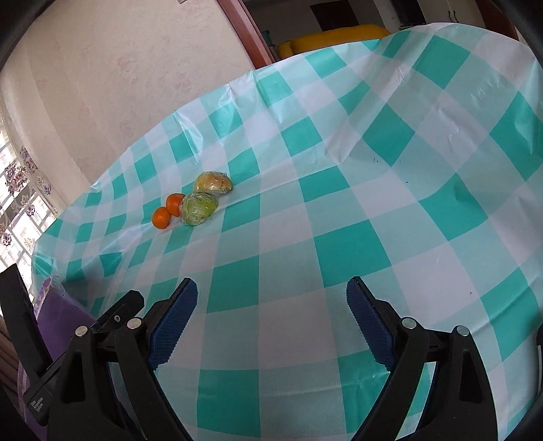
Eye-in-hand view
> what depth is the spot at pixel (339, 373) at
0.105 m
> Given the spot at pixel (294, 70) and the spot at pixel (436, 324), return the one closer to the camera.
the spot at pixel (436, 324)
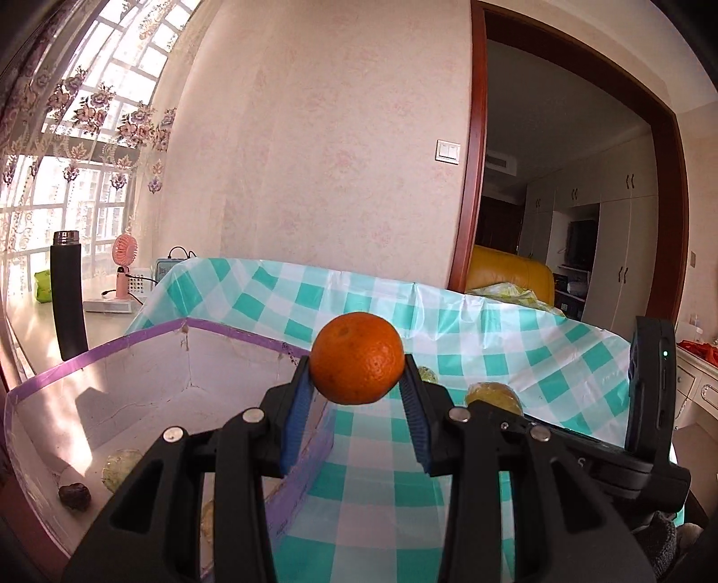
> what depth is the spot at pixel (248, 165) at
0.889 m
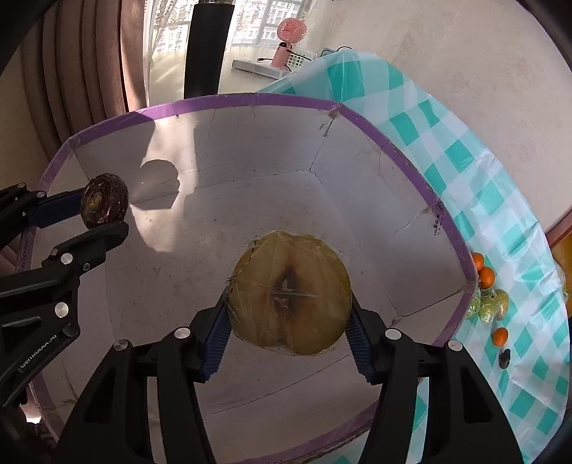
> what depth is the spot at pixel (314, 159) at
0.297 m
